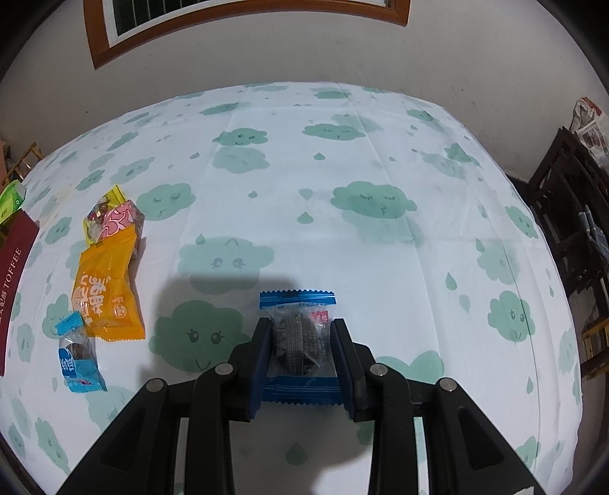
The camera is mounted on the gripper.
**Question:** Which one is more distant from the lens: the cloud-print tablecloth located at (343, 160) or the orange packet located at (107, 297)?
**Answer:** the cloud-print tablecloth

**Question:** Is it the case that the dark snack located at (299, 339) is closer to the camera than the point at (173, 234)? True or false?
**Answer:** true

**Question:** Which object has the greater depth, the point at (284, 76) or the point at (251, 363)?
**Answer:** the point at (284, 76)

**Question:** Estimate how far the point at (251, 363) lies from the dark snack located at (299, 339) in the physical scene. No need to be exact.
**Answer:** around 3 centimetres

